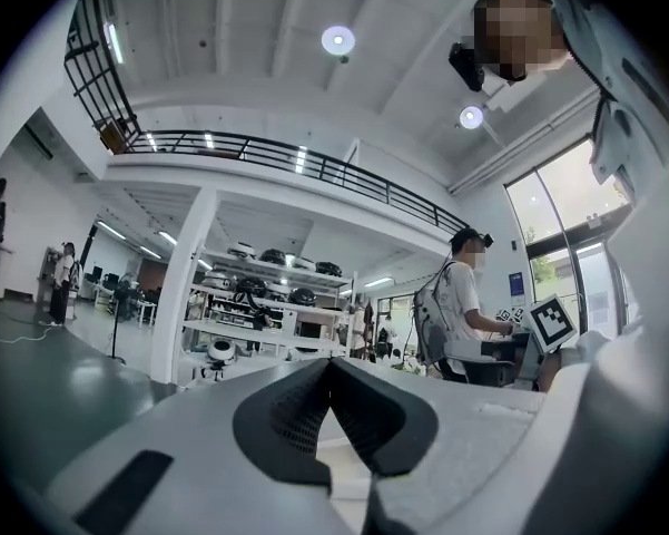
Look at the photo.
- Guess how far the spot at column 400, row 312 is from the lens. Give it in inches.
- 215.5 in
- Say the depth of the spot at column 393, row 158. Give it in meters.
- 3.477 m
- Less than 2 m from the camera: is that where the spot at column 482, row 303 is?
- no
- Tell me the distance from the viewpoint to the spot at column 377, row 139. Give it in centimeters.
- 337.2 cm
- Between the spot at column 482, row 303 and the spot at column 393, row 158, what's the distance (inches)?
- 153.2 in
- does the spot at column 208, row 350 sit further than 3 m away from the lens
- no
